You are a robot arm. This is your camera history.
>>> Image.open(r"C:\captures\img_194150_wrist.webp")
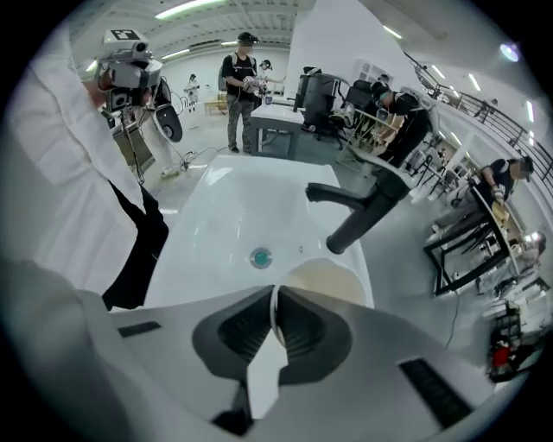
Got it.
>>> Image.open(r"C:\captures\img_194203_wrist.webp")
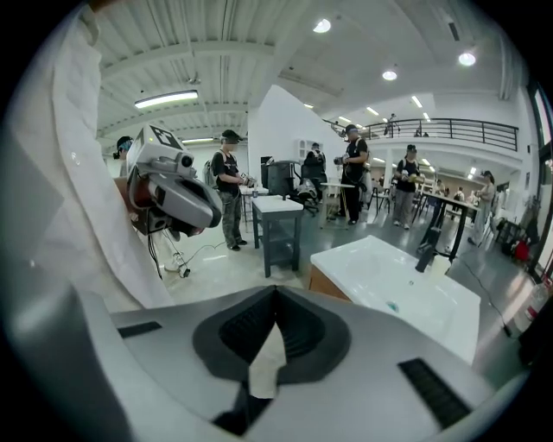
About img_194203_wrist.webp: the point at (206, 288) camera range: 117.7cm.
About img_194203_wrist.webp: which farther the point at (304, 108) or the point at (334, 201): The point at (304, 108).
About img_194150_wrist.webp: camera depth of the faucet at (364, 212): 18.1cm.
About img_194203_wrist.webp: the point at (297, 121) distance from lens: 346.4cm.
